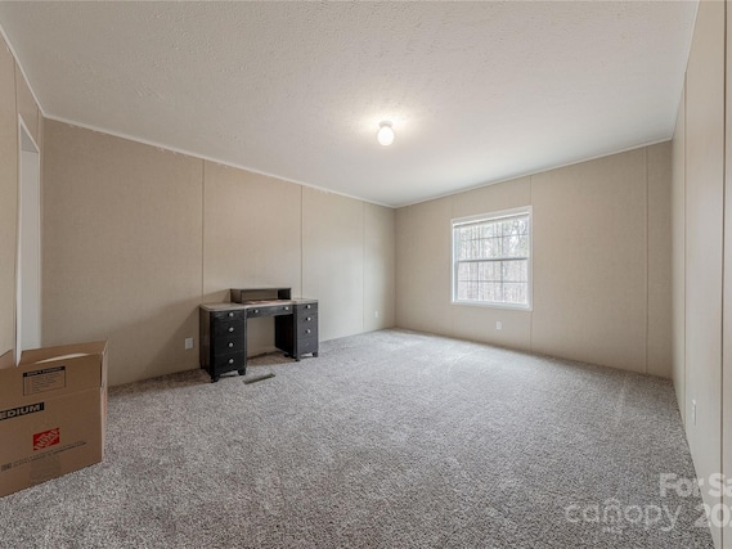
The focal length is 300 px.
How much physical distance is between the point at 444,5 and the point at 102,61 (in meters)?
2.18

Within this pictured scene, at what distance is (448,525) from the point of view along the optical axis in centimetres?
131

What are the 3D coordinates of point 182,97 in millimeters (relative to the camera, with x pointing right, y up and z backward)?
(-1423, 1386, -2431)

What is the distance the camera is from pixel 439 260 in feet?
17.0

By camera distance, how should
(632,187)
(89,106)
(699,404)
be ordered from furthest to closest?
(632,187)
(89,106)
(699,404)

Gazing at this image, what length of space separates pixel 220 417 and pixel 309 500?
4.06 feet

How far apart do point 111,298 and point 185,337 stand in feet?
2.59

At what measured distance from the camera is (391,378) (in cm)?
315

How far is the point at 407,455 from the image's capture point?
5.98 feet

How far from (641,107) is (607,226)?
53.2 inches

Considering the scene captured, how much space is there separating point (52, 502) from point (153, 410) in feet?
3.24

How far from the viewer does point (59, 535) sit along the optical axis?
1.35m

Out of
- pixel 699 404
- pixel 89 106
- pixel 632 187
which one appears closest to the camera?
pixel 699 404

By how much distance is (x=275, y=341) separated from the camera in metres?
4.25

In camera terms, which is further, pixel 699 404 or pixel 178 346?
pixel 178 346

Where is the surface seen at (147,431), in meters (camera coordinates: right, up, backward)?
(-1.52, -1.10, -2.19)

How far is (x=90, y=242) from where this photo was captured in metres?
2.98

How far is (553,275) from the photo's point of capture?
378 centimetres

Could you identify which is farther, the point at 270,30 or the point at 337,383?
the point at 337,383

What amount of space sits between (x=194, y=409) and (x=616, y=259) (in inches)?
176

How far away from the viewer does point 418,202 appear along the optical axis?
18.0 ft

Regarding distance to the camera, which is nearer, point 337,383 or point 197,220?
point 337,383

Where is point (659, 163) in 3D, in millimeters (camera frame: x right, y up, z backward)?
(3050, 1145, -2957)
